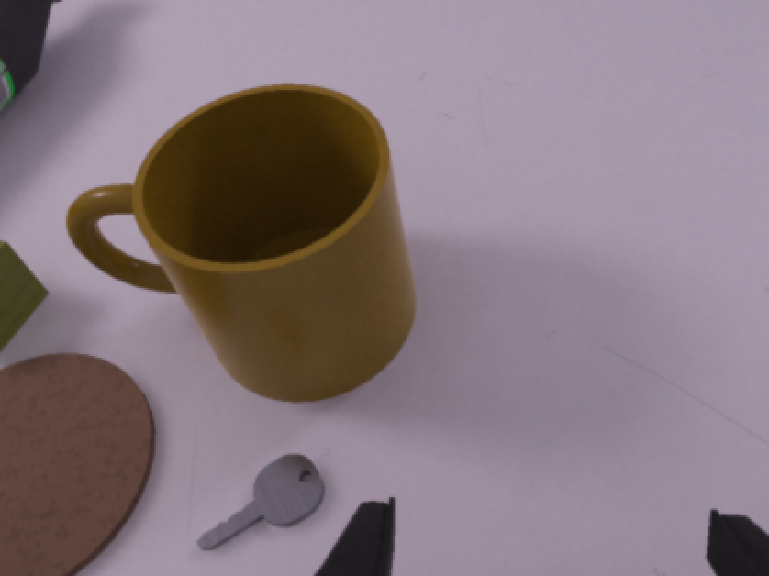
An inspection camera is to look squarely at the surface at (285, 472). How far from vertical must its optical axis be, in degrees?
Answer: around 0 degrees
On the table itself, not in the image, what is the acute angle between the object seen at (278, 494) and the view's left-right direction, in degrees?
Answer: around 30 degrees
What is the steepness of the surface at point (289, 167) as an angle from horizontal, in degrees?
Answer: around 90 degrees
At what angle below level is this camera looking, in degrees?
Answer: around 54 degrees
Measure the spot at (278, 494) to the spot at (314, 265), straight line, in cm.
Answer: around 8.0 cm
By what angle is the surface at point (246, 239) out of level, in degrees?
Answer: around 90 degrees
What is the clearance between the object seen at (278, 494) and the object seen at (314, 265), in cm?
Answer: around 2.0 cm
